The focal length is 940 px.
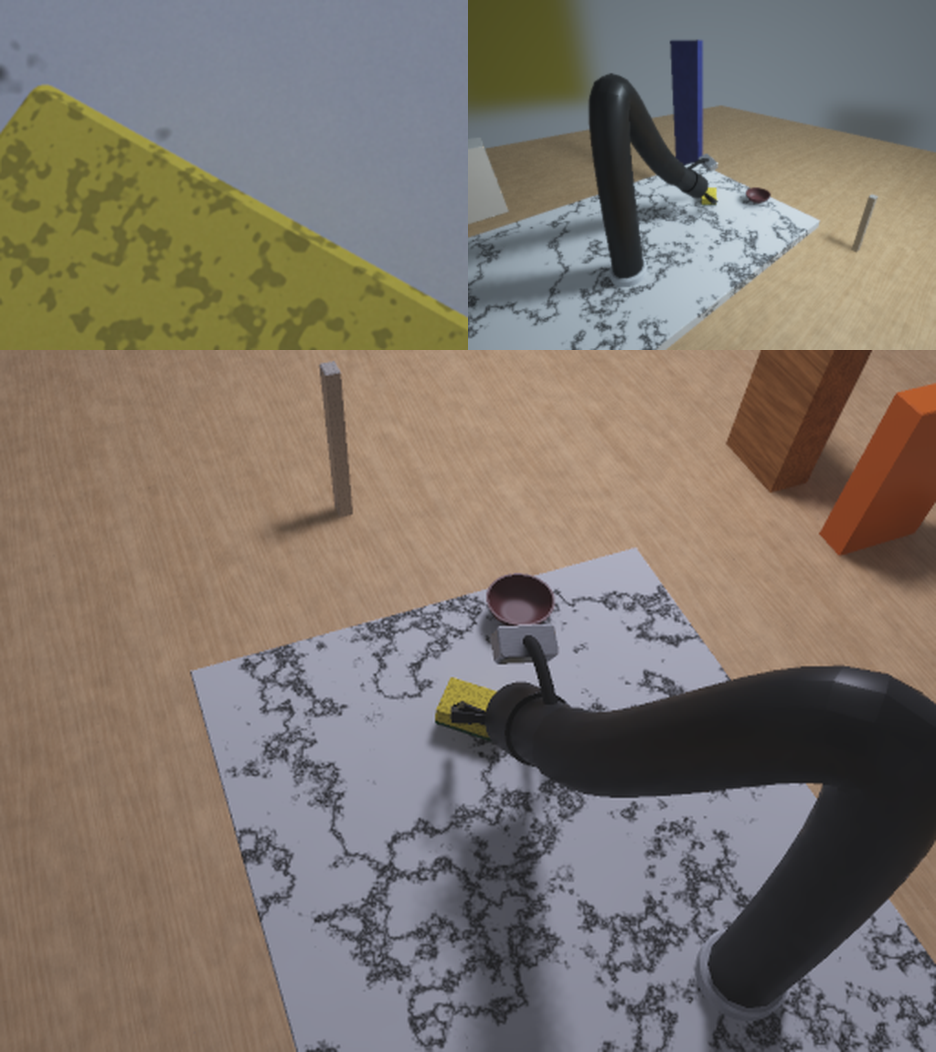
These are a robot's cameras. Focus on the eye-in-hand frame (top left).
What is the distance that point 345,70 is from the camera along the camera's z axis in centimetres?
17.4

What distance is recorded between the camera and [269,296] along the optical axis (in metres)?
0.131

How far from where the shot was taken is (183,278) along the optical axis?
134 millimetres

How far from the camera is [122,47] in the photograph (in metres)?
0.184

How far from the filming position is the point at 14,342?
0.135 meters

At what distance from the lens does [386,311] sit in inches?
5.03

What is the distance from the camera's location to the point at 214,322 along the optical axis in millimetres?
131

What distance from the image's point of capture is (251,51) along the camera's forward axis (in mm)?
179
